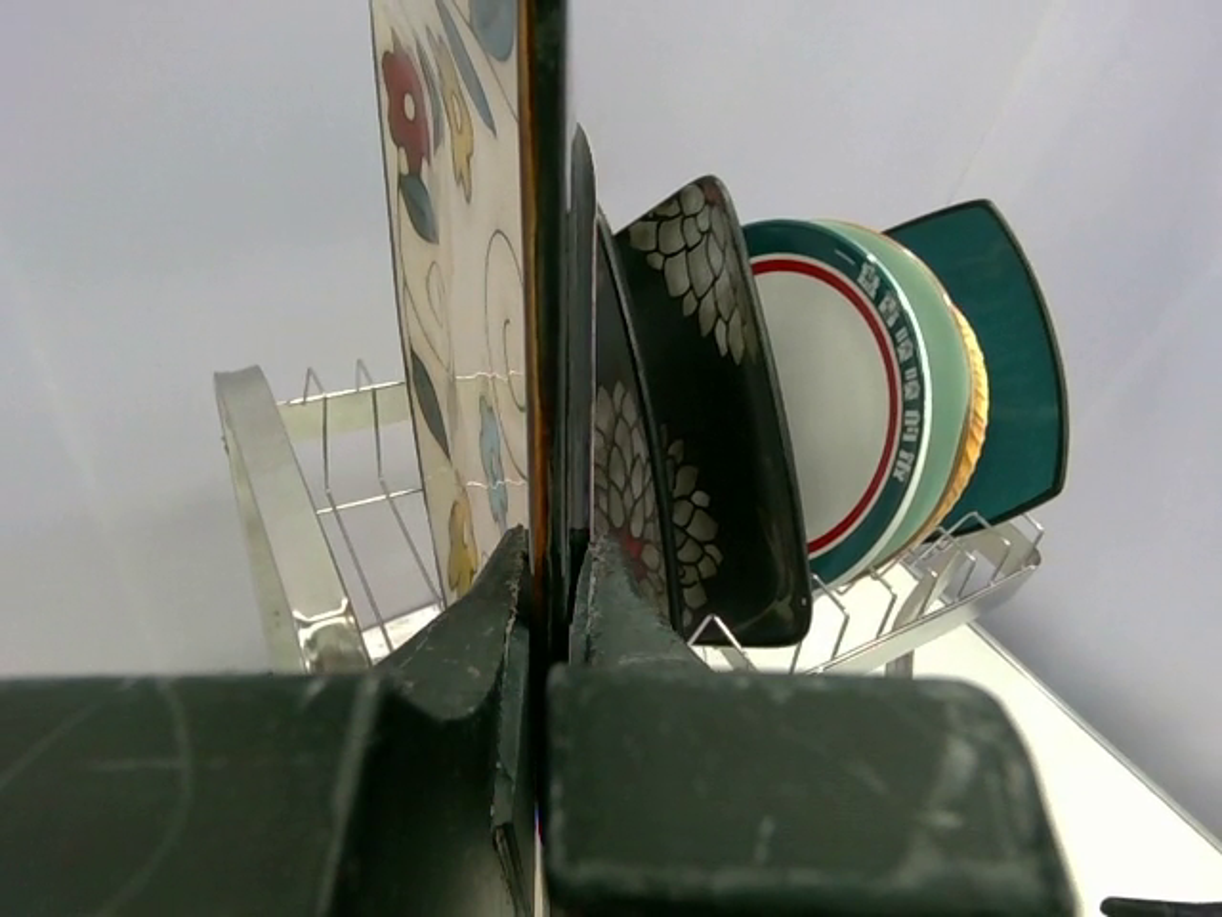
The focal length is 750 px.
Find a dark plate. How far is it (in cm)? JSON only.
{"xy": [969, 247], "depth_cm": 41.0}
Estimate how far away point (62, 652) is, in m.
0.528
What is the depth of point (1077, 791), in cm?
73.2
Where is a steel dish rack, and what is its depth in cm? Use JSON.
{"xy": [325, 472], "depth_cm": 55.0}
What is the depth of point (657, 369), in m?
0.360
